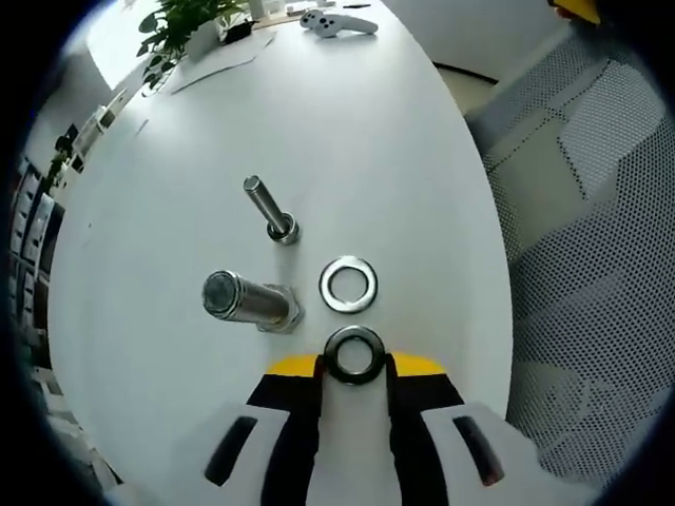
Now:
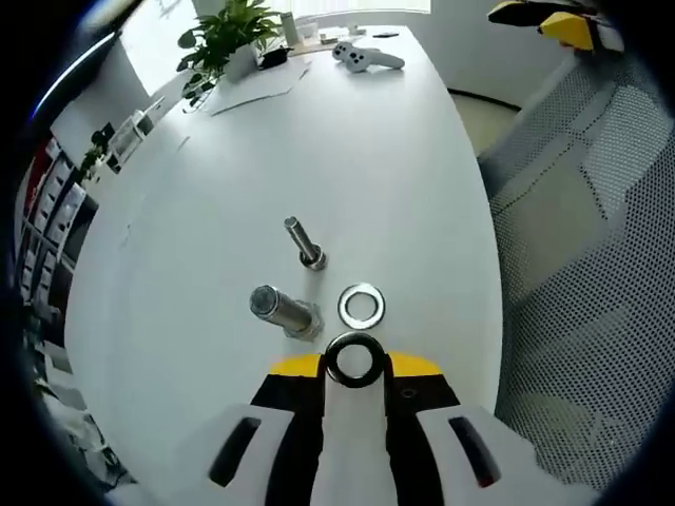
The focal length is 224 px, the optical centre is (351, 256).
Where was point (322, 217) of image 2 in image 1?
[292, 183]
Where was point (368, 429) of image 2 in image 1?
[371, 429]
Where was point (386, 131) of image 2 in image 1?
[361, 90]
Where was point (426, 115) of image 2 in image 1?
[404, 75]
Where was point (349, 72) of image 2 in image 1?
[318, 37]
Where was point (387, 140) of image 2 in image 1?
[363, 99]
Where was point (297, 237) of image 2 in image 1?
[262, 203]
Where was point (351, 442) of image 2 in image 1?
[354, 444]
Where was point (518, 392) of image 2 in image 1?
[527, 368]
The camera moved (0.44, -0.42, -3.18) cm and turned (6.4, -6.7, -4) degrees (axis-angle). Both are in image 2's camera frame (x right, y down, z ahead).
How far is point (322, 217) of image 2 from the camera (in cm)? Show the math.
Match in image 1: (292, 183)
Lens distortion: small
Without the rotation = (292, 183) rotated by (-6.4, 6.7, 4) degrees = (325, 208)
Disparity in y = 208 - 217 = -9 px, too small to triangulate
Depth ≈ 21.0 cm
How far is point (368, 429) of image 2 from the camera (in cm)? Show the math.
Match in image 1: (371, 429)
Lens distortion: too large to triangulate
Depth ≈ 12.9 cm
